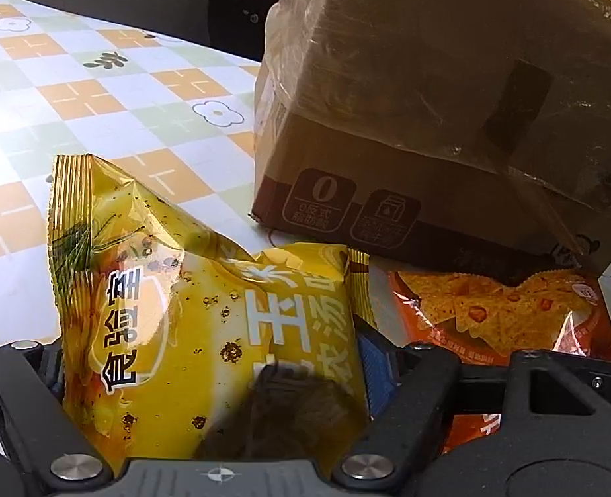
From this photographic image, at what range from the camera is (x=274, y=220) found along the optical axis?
30.8cm

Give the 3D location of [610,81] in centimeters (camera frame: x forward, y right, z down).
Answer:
(24.1, 18.5, -9.2)

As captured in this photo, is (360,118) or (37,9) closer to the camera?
(360,118)

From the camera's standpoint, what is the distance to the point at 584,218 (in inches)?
12.40

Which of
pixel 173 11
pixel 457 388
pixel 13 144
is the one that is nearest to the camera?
pixel 457 388

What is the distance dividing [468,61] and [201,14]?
1.45m

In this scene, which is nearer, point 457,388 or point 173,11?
point 457,388

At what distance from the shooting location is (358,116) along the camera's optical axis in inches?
10.17

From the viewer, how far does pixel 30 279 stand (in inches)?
8.76

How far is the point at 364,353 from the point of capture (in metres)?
0.13

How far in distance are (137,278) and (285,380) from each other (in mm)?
43

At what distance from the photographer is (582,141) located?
0.888 ft

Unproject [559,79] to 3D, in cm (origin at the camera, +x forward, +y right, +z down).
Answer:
(24.1, 14.6, -9.0)

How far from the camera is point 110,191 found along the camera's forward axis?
13.1 cm

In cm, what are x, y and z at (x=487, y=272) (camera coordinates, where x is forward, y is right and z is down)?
(34.9, 13.5, 2.0)

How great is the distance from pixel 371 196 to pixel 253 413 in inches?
8.26

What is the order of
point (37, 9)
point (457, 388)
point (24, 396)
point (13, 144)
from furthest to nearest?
point (37, 9) → point (13, 144) → point (457, 388) → point (24, 396)

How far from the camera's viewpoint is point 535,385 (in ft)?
0.30

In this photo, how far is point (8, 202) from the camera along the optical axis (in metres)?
0.25

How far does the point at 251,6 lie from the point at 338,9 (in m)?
1.18

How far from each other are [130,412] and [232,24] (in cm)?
139.4

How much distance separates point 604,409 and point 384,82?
0.20 m

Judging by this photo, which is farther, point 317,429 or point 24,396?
point 317,429
